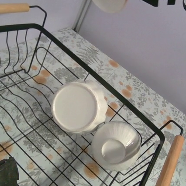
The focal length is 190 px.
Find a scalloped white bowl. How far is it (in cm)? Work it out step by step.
Location: (117, 144)
Endpoints: (91, 146), (140, 146)
Size in the image = 140 - 91 = 49 px
Real size ≈ 11.0 cm
Depth = focal length · real size / size in the image = 190 · 11.0 / 49 = 42.7 cm
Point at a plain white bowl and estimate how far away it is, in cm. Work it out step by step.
Location: (77, 106)
Endpoints: (52, 116), (104, 98)
Size in the image = √((104 - 52)² + (116 - 98)²) = 55 px
Real size ≈ 12.9 cm
Depth = focal length · real size / size in the image = 190 · 12.9 / 55 = 44.6 cm
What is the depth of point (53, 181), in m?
0.399
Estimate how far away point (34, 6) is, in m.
0.558
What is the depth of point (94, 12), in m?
0.844
